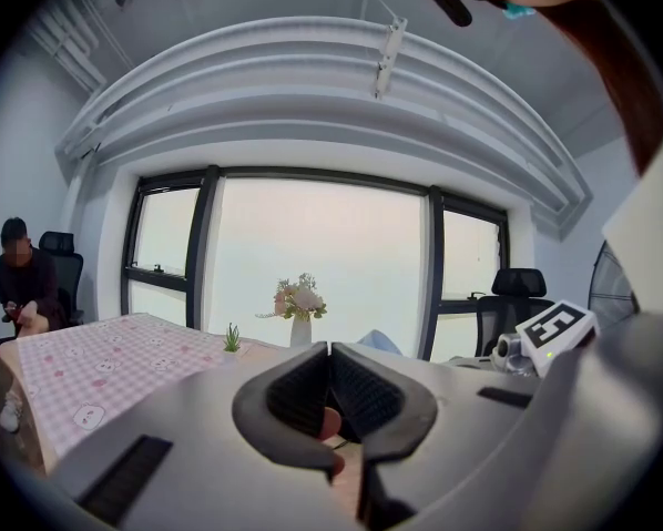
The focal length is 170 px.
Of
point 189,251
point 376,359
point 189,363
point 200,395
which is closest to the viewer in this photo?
point 200,395

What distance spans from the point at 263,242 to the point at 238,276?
295 millimetres

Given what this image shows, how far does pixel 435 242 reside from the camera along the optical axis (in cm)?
108.3

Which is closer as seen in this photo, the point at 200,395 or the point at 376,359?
the point at 200,395

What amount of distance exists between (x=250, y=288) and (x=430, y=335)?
130.1 centimetres

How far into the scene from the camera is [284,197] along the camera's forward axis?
1.102m

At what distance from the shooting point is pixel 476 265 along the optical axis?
1.164 meters

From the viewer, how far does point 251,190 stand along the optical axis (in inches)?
42.88

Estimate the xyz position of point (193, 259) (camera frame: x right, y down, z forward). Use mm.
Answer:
(-944, -33, 955)

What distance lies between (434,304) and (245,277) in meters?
1.320

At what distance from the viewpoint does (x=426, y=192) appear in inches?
44.22

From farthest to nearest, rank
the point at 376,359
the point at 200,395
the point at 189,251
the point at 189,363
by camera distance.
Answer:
the point at 189,251 > the point at 189,363 > the point at 376,359 > the point at 200,395

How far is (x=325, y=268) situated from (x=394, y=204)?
2.269 ft

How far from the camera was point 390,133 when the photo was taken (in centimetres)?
81.9

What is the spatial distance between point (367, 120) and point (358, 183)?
1.380ft

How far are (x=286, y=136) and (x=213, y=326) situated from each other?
1348 mm

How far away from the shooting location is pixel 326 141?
30.83 inches

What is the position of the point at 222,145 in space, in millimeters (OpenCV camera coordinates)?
(-663, -726, 773)

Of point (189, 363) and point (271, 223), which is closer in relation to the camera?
point (189, 363)

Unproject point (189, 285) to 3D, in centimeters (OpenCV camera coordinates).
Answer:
(-98.2, 14.4, 94.8)

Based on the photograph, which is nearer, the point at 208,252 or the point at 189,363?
the point at 189,363

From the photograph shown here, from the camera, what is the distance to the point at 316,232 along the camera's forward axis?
1.109m

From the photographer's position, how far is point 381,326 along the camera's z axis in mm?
1116
